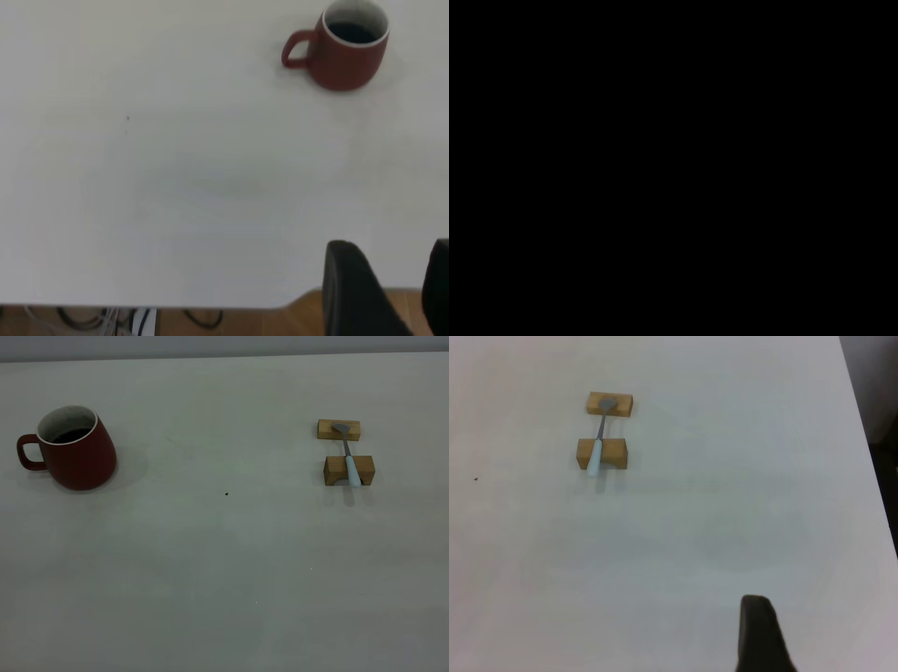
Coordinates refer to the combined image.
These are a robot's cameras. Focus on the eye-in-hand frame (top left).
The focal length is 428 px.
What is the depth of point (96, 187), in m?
0.510
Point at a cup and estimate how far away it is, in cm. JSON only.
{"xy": [348, 45], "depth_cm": 49.7}
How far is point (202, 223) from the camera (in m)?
0.490
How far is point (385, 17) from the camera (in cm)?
51.8
